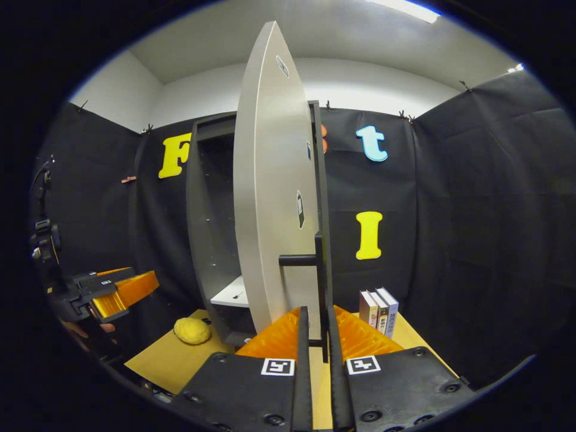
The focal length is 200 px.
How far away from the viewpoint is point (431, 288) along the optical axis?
0.69m

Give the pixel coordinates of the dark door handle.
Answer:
(321, 272)

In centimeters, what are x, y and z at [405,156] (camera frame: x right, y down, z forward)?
(65.0, -39.0, 88.1)

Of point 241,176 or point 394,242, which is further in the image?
point 394,242

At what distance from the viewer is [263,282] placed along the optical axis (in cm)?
12.3

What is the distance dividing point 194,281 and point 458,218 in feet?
4.50

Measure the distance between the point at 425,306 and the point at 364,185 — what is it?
0.81 m

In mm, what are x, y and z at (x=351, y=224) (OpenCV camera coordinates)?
(313, 49, 910)

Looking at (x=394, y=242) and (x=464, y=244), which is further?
(x=394, y=242)

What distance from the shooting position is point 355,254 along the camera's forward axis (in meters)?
0.91

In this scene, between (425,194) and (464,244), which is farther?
(425,194)

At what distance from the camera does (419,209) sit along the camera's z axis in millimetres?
853

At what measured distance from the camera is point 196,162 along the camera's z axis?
470 mm

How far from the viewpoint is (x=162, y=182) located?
36.96 inches

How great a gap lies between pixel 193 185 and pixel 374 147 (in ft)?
2.93

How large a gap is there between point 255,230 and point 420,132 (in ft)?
3.85

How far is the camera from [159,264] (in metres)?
0.89

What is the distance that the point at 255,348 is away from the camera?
0.08 m
